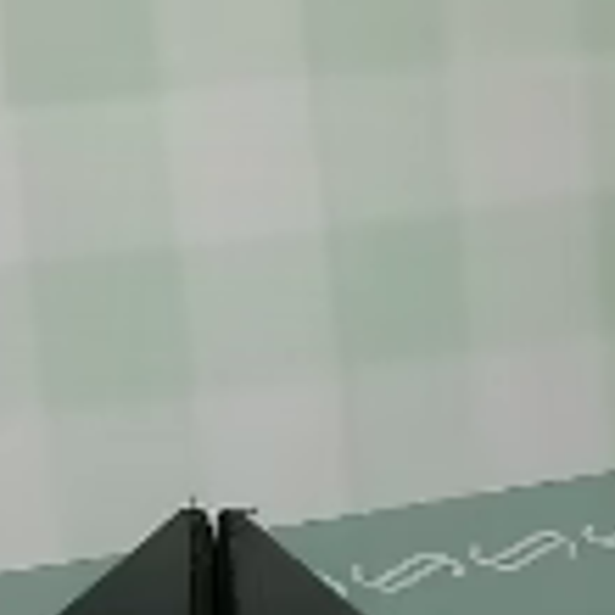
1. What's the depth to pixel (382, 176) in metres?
0.370
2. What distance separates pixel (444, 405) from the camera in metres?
0.380
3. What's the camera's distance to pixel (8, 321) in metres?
0.344
